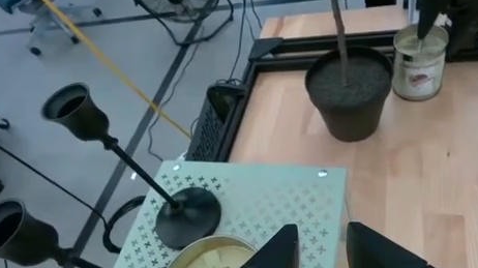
**How much lateral travel brings the tool tip in line with the black pot at (348, 90)?**
Around 6.9 centimetres to the right.

**Teleop check — nudging the hand 50 centimetres forward, would it still be short of the black pot at (348, 90)? (yes/no)**
No.

**What's the image-vertical offset of the black pot at (348, 90) from the gripper's line in the wrist camera?**
Nudge it 0.9 centimetres up.

